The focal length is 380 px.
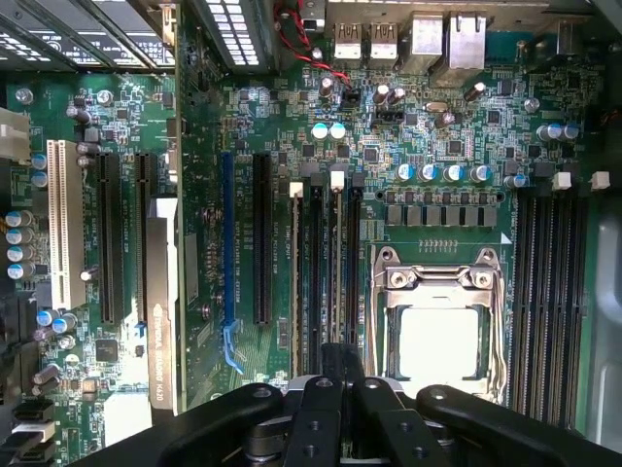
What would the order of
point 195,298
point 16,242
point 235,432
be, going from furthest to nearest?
point 16,242 → point 195,298 → point 235,432

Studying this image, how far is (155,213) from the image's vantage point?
13.9 centimetres

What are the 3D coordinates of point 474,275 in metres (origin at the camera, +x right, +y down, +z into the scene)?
(0.089, 0.021, 0.207)

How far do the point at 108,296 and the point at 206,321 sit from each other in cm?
6.9

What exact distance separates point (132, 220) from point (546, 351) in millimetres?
242

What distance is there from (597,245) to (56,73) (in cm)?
30.8

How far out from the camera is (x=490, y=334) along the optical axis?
0.209 meters

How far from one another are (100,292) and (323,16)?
0.175 metres

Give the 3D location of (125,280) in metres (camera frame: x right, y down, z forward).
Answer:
(-0.101, 0.023, 0.207)

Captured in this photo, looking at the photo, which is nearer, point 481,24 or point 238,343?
point 481,24

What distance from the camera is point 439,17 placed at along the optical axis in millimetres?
174

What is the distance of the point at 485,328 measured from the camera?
20.9 cm

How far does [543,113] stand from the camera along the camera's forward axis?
207mm

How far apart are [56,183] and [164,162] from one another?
0.053m

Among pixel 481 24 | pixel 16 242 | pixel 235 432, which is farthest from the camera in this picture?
pixel 16 242

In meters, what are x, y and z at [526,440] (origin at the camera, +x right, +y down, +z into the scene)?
(0.046, 0.043, 0.080)

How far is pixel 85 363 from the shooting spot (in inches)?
8.28

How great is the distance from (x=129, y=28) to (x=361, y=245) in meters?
0.146

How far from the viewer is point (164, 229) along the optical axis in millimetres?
137

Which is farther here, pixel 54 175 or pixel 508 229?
pixel 508 229

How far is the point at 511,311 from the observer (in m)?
0.213

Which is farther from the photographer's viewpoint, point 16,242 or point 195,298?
point 16,242

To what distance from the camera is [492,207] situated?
204 mm
